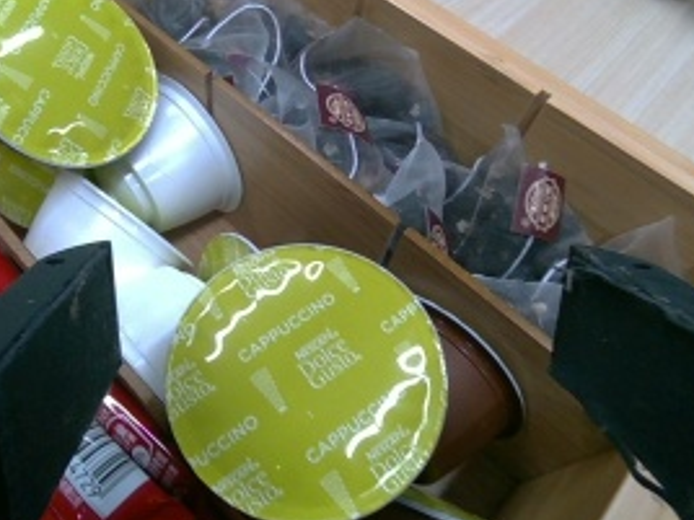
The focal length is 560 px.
What's the depth to the spot at (x=444, y=156) (m)? Number only.
Answer:
0.202
Camera distance of the spot at (x=407, y=249) (m)? Number only.
Answer:
0.143
How far does the spot at (x=480, y=104) lie from the point of view of this shot (m)? Number only.
Answer:
0.185
